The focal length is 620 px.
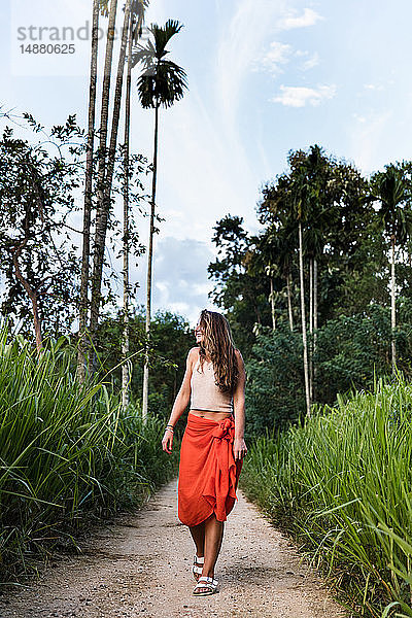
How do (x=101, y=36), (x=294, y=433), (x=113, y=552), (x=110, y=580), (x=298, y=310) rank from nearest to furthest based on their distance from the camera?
(x=110, y=580), (x=113, y=552), (x=294, y=433), (x=101, y=36), (x=298, y=310)

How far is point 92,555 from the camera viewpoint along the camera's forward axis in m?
4.38

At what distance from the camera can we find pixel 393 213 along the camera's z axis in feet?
78.0

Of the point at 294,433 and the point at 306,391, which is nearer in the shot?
the point at 294,433

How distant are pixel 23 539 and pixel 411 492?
2219 mm

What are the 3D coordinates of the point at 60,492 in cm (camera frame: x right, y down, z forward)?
(-98, 123, 418)

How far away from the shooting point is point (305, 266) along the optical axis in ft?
112

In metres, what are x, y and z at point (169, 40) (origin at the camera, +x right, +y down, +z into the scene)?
(-1.45, -10.64, 24.73)

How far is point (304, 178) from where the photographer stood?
95.3 feet

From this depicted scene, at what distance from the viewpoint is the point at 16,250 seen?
24.3 ft

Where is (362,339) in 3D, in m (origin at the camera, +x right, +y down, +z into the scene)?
(6.08, 1.18, 24.30)

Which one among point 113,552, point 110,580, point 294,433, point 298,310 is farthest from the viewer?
point 298,310

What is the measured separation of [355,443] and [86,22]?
1064 centimetres

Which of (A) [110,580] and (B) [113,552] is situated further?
(B) [113,552]

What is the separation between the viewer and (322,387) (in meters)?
27.8

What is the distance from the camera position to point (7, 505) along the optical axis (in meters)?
3.66

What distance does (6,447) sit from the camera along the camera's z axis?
11.6ft

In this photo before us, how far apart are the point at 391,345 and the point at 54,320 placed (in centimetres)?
1806

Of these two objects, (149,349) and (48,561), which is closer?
(48,561)

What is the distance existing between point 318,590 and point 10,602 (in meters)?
1.71

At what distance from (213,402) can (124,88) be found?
21.9 metres

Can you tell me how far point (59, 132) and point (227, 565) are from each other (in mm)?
5740

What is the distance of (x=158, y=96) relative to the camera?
1005 inches
